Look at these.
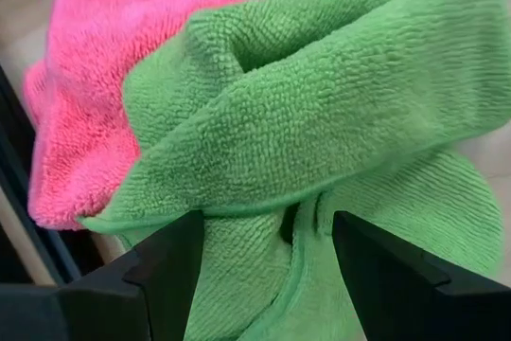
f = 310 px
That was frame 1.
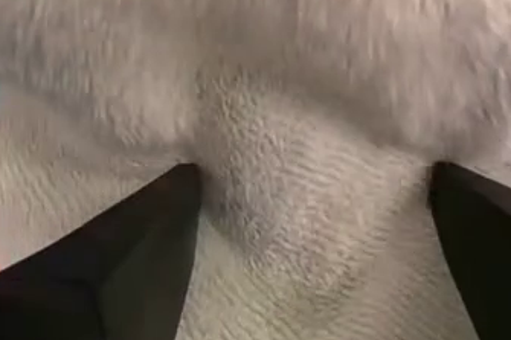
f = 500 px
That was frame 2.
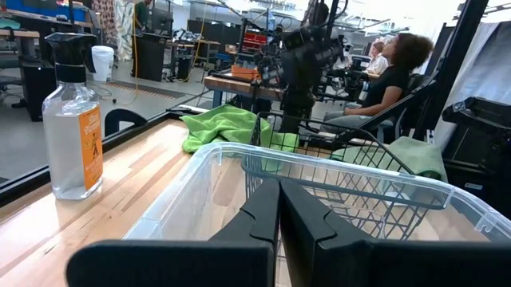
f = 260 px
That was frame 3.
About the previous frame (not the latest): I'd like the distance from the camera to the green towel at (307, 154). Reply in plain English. Somewhere near 10.3 cm.
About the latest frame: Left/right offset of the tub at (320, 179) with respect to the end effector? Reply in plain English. Estimate: 5.3 cm to the right.
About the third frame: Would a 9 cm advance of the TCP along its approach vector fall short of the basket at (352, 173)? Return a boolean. true
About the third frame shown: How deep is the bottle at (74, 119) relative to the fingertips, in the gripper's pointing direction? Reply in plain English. 22.2 cm ahead.
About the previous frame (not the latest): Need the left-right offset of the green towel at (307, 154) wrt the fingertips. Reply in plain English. Probably 0.4 cm to the left.
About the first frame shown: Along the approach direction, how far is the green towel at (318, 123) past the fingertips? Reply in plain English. 0.6 cm more.
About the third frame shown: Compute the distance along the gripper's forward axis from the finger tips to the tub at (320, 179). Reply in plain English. Around 13.8 cm forward.
